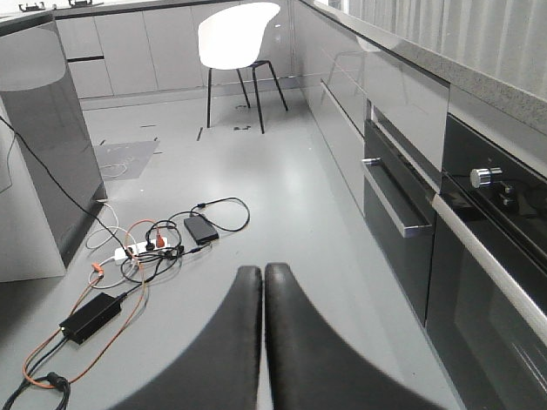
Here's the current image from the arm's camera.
<question>Please determine how far apart pixel (482, 152) and pixel (134, 290) are. Give it in feet.</question>
<answer>4.1 feet.</answer>
<question>I need to know: is pixel (11, 148) nearer the camera than the white chair located at (236, 30) is? Yes or no?</question>
<answer>Yes.</answer>
<question>I want to know how far pixel (482, 152) is from the camera. Give it in feet.</question>
<answer>2.3 feet.</answer>
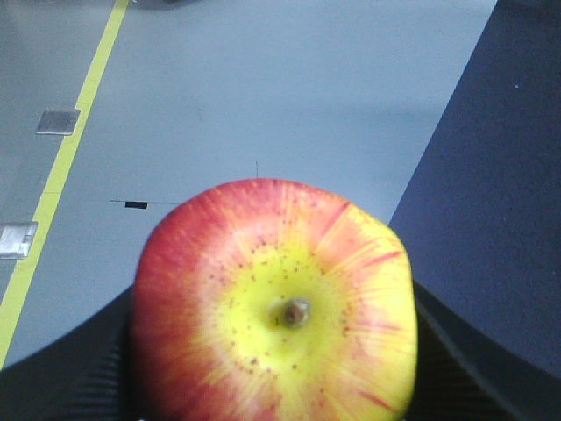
<question>Please determine how far apart pixel (127, 132) and pixel (194, 286) are. Give it in feet.</question>
<answer>4.7 feet.</answer>
<question>I need to know: is pixel (127, 132) nearer the camera than pixel (237, 44) is? Yes or no?</question>
<answer>Yes.</answer>
<question>I want to know how far the apple located at (276, 308) is from the camera. Give it in feet.</question>
<answer>0.3 feet.</answer>
